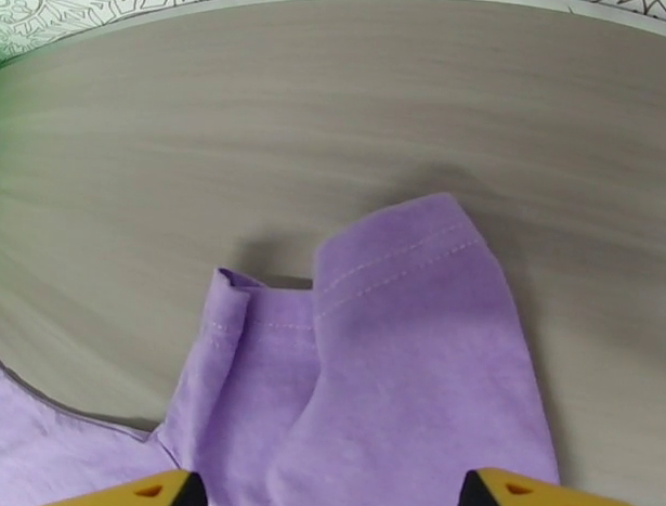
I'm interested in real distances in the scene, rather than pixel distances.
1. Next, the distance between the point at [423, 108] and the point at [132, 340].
About 16.4 cm apart.
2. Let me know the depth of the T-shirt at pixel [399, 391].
Its depth is about 13.9 cm.
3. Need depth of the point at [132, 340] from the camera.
Close to 20.0 cm.
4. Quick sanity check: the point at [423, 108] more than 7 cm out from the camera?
yes
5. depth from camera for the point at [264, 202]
Approximately 17.6 cm.
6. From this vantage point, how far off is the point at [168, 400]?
About 18.8 cm from the camera.
